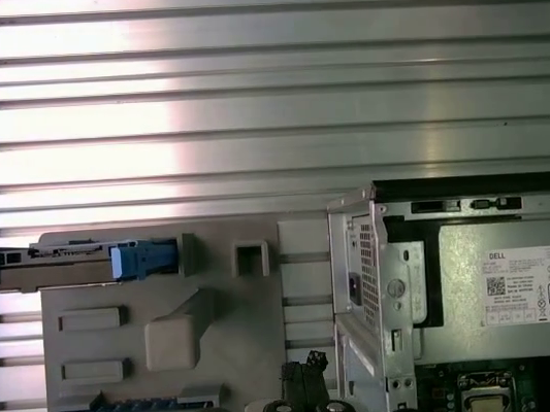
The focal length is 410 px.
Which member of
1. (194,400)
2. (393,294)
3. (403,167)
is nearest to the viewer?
(393,294)

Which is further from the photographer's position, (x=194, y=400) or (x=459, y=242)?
(x=194, y=400)

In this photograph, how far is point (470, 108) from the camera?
0.390 meters

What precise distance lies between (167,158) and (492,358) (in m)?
0.302

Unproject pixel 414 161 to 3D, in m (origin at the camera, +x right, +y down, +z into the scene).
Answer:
(0.131, -0.042, 0.386)

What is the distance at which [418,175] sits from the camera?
385 mm

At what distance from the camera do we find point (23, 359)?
1.206 feet

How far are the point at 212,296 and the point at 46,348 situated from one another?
0.510 feet

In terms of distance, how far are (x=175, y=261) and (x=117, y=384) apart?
5.24 inches

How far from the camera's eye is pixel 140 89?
386mm

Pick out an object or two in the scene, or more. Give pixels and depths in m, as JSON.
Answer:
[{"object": "stand", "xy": [164, 318], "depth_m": 0.235}, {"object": "disk", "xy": [71, 264], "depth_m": 0.223}]

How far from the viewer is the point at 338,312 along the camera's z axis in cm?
36.5

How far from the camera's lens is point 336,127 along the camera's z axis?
387 millimetres

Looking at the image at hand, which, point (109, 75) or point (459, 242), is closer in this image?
point (459, 242)

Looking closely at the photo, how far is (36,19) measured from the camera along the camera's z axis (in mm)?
390

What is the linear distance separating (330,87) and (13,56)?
0.983 feet

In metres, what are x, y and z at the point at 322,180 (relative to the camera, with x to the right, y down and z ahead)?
(0.044, -0.023, 0.384)

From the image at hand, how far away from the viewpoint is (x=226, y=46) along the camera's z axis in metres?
0.390
